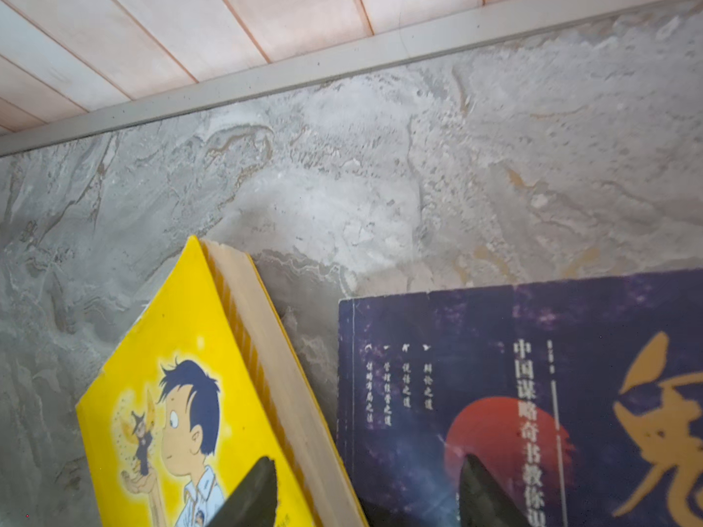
Prompt: the purple book at column 632, row 405 relative to the jaws, all three axes please
(Unit: metres) Roughly is fine.
Response: 0.07 metres to the right; 0.02 metres up; 0.00 metres forward.

Prompt: how far ahead of the gripper tips is the yellow cover at column 182, row 430 along its axis
(Unit: metres) Roughly is fine.
Response: ~0.04 metres.

Prompt: Left of the end effector or right of it, where's the yellow cover at column 182, row 430?
Response: Left.

